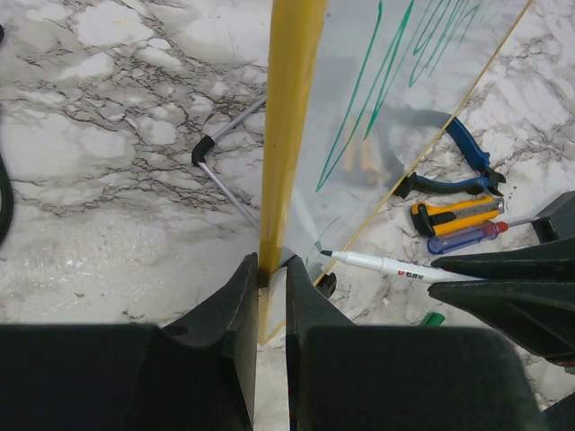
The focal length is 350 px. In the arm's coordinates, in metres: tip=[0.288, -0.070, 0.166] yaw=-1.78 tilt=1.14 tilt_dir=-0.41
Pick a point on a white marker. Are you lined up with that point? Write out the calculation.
White marker: at (390, 267)
Spot straight below the gripper: (206, 281)
Offset right in the image ≈ 0.080 m
Offset up in the image ≈ 0.004 m
Image right, in the arm's axes = (cos(yaw), sin(yaw)) = (cos(-1.78), sin(-1.78)) = (-0.208, -0.978)
Image up, in the arm's axes = (-sin(yaw), cos(yaw)) = (0.978, -0.208)
Move = offset right × image right + offset up × image up = 0.080 × (-0.208, -0.978) + 0.004 × (0.978, -0.208) = (-0.013, -0.079) m
Goal = tip + move = (0.288, -0.070) + (-0.013, -0.079) = (0.275, -0.149) m
Length of the move = √((-0.013)² + (-0.079)²) = 0.080 m
Lined up (within 0.02 m)? 0.080 ≥ 0.02, so no
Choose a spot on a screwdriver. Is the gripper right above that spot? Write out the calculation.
Screwdriver: at (472, 235)
Spot straight below the gripper: (206, 281)
Offset right in the image ≈ 0.294 m
Offset up in the image ≈ 0.057 m
Image right, in the arm's axes = (cos(yaw), sin(yaw)) = (cos(-1.78), sin(-1.78)) = (-0.208, -0.978)
Image up, in the arm's axes = (-sin(yaw), cos(yaw)) = (0.978, -0.208)
Move = offset right × image right + offset up × image up = 0.294 × (-0.208, -0.978) + 0.057 × (0.978, -0.208) = (-0.005, -0.299) m
Goal = tip + move = (0.288, -0.070) + (-0.005, -0.299) = (0.283, -0.369) m
Length of the move = √((-0.005)² + (-0.299)²) = 0.299 m
Lined up (within 0.02 m)? 0.299 ≥ 0.02, so no
